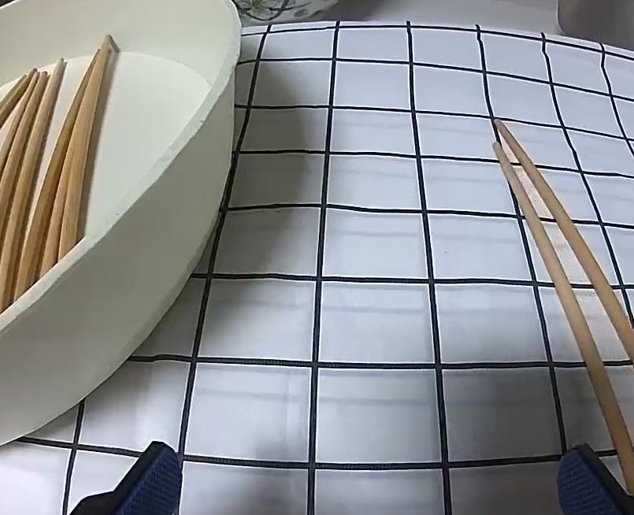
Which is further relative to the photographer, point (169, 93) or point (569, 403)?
point (169, 93)

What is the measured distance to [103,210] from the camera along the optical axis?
0.196m

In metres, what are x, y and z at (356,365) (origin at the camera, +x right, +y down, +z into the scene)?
(0.014, 0.040, 0.176)

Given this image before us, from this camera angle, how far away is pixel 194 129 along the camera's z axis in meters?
0.137

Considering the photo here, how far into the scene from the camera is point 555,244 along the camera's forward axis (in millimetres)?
205

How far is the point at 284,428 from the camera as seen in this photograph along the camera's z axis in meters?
0.162

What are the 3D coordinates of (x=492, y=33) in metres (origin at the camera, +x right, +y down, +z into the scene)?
(0.112, -0.153, 0.283)

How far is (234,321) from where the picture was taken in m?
0.188

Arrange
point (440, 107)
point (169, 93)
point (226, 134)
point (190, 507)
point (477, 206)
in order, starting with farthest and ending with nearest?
point (440, 107) > point (169, 93) > point (477, 206) > point (226, 134) > point (190, 507)

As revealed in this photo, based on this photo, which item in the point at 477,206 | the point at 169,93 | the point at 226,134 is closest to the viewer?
the point at 226,134

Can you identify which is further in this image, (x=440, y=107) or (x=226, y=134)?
(x=440, y=107)

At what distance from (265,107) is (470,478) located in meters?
0.217

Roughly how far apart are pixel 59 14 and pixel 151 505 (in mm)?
306

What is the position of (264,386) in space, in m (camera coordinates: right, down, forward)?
(-0.020, 0.046, 0.171)

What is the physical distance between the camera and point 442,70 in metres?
0.275

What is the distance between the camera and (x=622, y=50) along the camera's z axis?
27.6 centimetres

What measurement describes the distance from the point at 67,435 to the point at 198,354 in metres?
0.063

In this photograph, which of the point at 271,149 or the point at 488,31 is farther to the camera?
the point at 488,31

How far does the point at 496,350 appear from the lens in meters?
0.176

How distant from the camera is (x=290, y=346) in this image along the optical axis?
0.181 m

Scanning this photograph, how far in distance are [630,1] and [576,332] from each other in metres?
0.285

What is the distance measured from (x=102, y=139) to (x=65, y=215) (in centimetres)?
5.6

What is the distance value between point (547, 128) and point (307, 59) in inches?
5.89
